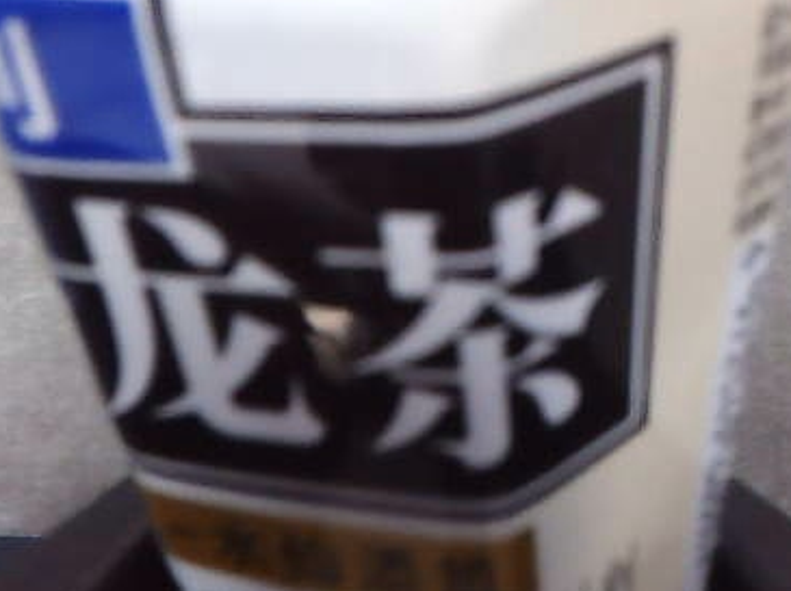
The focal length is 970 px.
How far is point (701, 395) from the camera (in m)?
0.068
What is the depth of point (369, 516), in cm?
6.5
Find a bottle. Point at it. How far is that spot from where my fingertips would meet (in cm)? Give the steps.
Where the fingertips would meet: at (430, 454), depth ≈ 12.3 cm
Bottle: at (378, 27), depth ≈ 4.7 cm
Forward = object depth − fingertip depth = 4.7 − 12.3 = -7.6 cm
Right of the fingertips ≈ -0.3 cm
Down from the fingertips ≈ -3.9 cm
Total distance = √(forward² + right² + down²) = √((-7.6)² + (-0.3)² + (-3.9)²) = 8.5 cm
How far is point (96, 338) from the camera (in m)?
0.064
